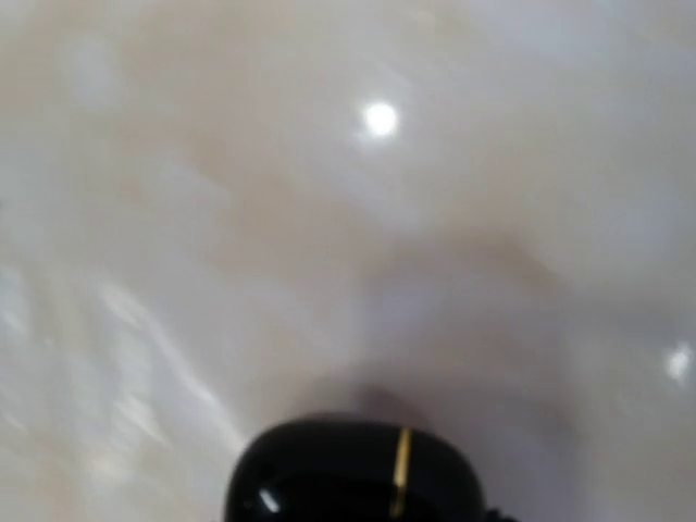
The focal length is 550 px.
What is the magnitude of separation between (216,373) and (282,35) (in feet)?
0.215

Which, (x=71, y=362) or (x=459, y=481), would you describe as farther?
(x=71, y=362)

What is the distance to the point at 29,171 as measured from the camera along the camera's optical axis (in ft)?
0.354

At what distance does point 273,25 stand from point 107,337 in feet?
0.229

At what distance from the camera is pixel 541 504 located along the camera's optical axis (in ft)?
0.321

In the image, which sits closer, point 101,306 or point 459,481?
point 459,481

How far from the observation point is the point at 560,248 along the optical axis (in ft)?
0.313

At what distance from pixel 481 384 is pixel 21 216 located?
10.0cm

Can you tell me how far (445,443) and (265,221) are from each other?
51mm

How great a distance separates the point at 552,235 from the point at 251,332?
0.191 feet

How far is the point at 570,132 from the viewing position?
9.4cm

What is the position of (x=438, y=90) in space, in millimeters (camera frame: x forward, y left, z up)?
(97, -17, 31)

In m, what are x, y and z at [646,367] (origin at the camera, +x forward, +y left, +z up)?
(0.094, -0.056, -0.020)

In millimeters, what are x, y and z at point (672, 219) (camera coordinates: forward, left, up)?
(92, -60, 8)

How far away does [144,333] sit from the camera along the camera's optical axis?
106mm

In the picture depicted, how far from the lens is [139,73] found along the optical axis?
104mm

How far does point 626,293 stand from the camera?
94 millimetres

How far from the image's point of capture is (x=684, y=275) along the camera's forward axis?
9.2cm

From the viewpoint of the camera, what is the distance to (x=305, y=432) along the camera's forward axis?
0.296ft
